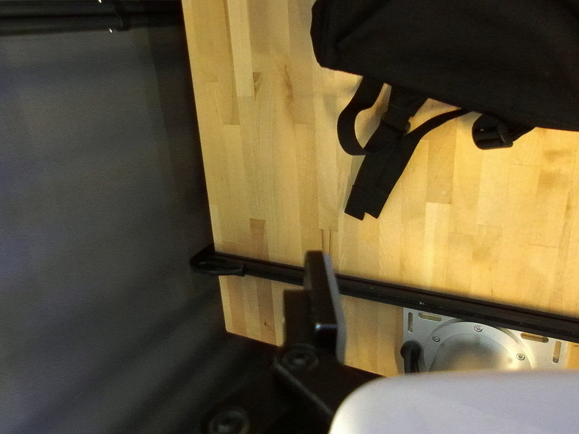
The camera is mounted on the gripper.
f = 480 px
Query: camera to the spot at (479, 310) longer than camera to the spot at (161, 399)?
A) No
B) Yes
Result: A
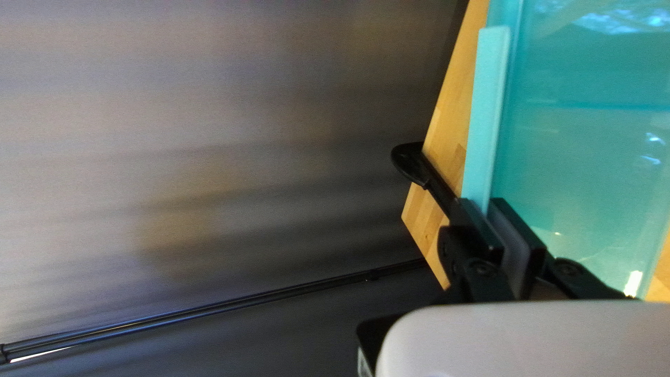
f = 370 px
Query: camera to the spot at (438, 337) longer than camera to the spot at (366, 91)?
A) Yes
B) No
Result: B
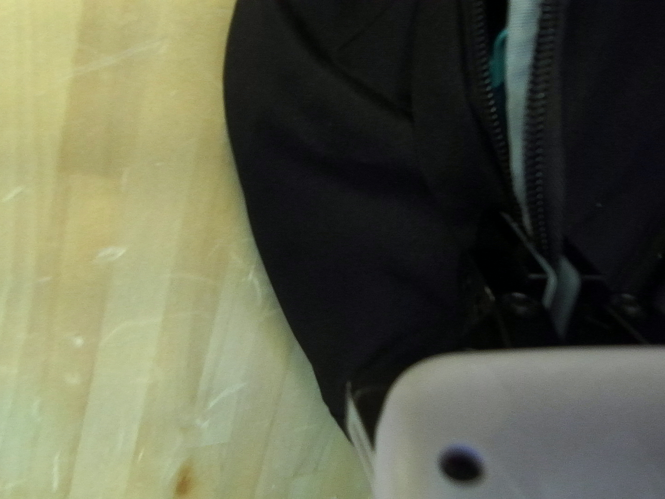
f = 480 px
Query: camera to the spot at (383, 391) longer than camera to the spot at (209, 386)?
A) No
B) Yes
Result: A
